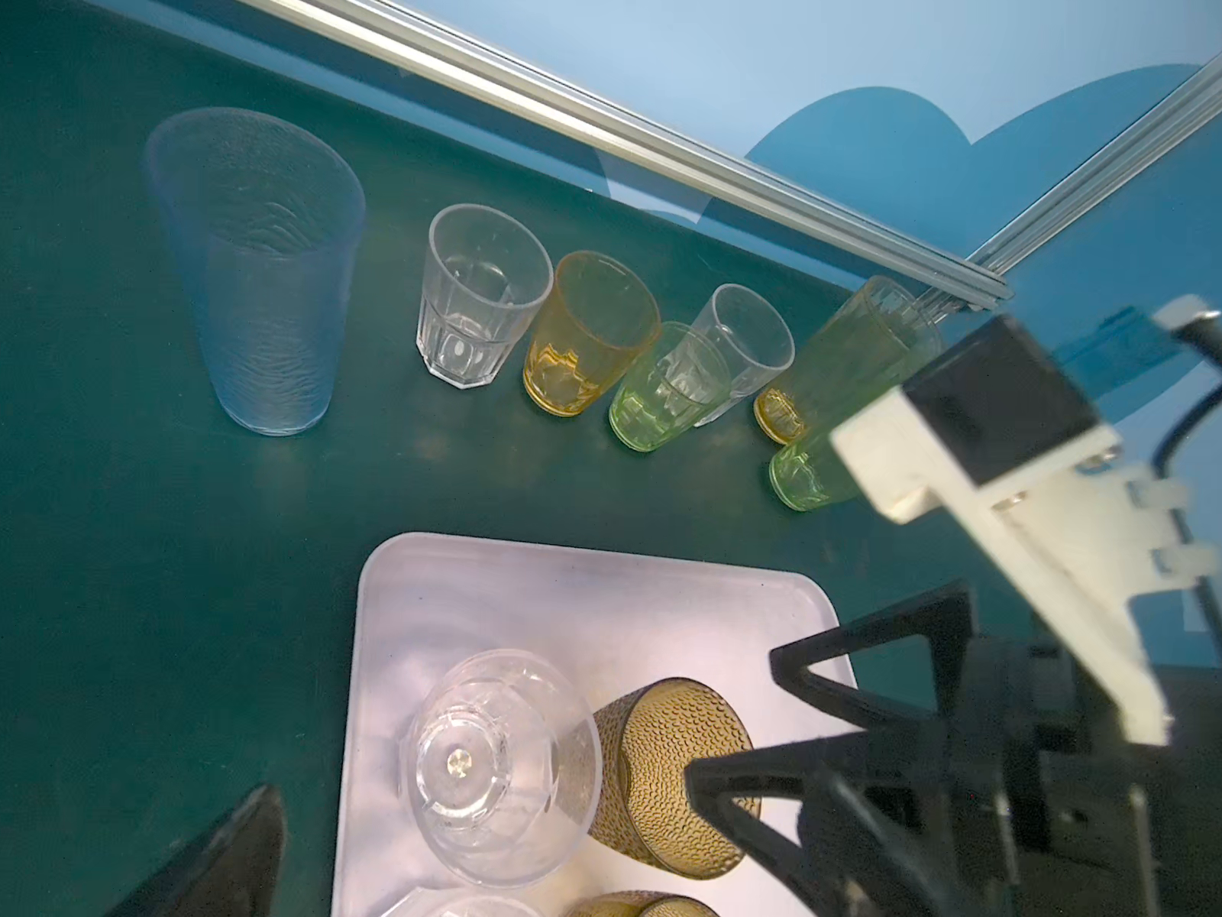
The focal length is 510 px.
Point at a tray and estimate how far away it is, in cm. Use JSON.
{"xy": [629, 619], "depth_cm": 35.6}
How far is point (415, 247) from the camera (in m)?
0.419
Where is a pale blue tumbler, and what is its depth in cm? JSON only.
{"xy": [257, 192], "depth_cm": 24.5}
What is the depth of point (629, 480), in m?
0.410
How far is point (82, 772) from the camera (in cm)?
22.1
